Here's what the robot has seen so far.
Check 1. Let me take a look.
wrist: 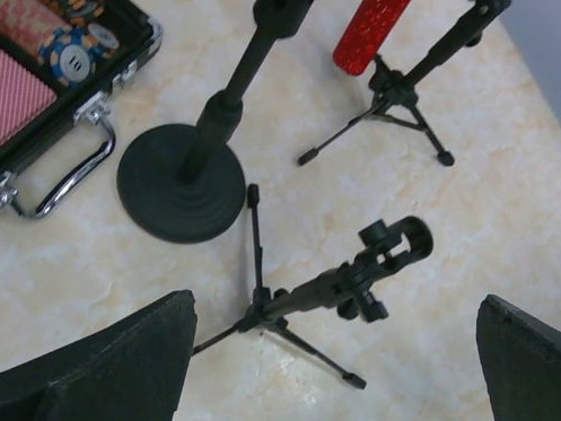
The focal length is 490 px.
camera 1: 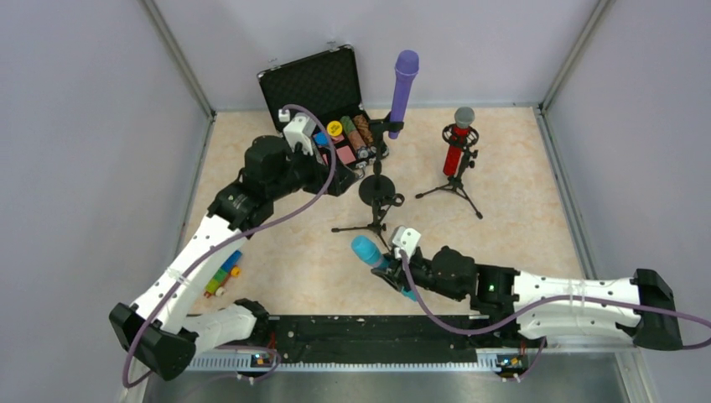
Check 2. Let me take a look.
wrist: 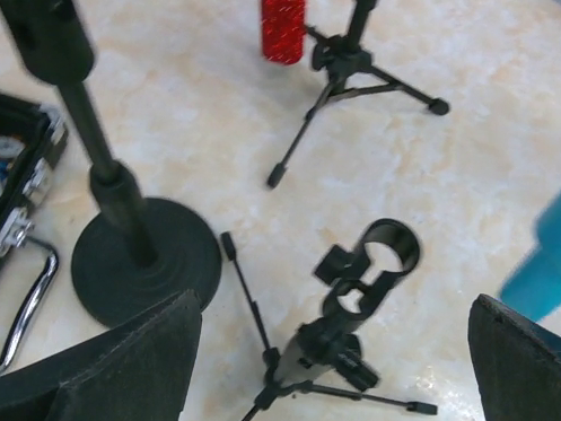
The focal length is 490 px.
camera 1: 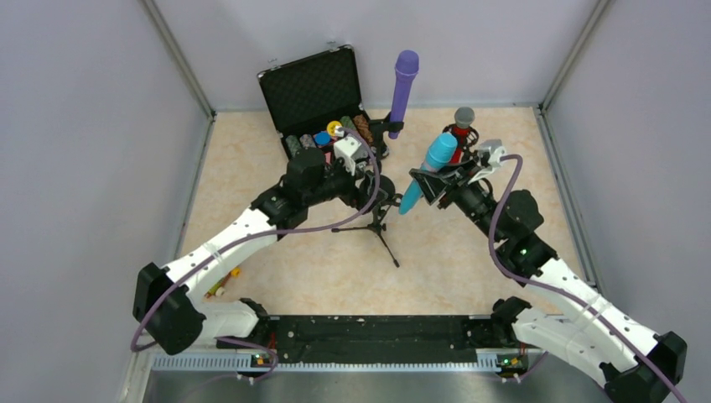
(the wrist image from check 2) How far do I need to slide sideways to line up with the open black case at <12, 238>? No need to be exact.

That's 9 inches to the left.

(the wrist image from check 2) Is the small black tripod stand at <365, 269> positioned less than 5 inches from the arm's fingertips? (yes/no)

yes

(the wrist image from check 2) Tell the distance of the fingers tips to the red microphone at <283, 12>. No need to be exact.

My estimate: 13 inches.

